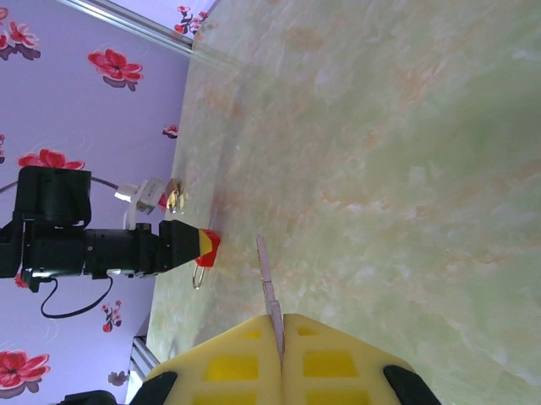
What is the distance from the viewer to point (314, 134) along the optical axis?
1.081ft

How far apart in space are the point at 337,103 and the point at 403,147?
0.308 feet

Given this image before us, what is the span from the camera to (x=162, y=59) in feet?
2.719

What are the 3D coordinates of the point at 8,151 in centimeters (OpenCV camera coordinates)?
(-52.5, -10.3, 64.5)

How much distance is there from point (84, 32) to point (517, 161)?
867 millimetres

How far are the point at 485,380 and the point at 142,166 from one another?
76.9 centimetres

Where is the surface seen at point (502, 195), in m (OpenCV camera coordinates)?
(0.128, -0.004, 0.181)

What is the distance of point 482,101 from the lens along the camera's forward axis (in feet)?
0.653

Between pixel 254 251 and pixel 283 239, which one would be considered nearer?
pixel 283 239

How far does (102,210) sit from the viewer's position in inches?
28.77

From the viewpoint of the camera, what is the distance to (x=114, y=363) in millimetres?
721

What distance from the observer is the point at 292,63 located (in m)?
0.387

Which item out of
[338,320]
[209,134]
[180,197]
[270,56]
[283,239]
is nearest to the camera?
[338,320]

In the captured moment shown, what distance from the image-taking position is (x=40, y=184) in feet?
1.138

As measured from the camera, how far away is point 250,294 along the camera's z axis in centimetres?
37.5

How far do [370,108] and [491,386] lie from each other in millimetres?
206

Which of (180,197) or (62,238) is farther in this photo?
(180,197)

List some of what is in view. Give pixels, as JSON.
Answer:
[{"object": "key", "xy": [269, 283]}]
